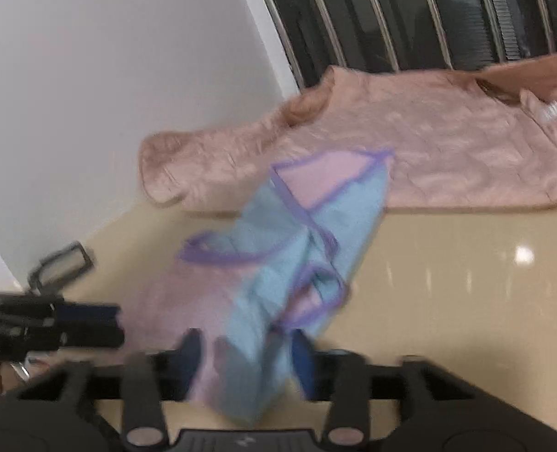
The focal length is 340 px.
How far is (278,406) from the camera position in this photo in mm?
149

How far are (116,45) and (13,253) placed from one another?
483 mm

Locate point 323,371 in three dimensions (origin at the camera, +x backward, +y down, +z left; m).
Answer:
(-0.091, 0.041, -0.014)

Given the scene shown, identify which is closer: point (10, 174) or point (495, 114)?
point (495, 114)

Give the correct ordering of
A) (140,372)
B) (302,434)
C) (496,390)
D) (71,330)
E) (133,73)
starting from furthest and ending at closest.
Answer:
(133,73), (71,330), (496,390), (140,372), (302,434)

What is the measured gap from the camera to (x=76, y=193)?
1.830 ft

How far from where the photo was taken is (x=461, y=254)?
0.213 meters

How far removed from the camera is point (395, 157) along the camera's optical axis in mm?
367

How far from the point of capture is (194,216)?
44.4cm

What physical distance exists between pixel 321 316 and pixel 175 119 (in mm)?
683

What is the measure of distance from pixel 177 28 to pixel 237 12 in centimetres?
25.6

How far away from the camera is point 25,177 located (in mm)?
475

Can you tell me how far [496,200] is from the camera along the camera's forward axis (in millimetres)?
240

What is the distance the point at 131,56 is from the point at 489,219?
73.9 centimetres

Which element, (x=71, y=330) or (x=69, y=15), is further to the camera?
(x=69, y=15)

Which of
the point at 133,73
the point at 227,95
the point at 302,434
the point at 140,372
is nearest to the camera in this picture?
the point at 302,434

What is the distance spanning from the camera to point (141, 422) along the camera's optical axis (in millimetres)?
55

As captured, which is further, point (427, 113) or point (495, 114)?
point (427, 113)

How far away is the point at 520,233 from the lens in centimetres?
20.4

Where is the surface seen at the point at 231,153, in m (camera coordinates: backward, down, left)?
(-0.571, -0.124, 0.079)

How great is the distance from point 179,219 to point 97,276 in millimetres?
138

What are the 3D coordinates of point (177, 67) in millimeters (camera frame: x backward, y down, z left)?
(-752, -396, 238)

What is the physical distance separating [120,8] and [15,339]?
76.1cm
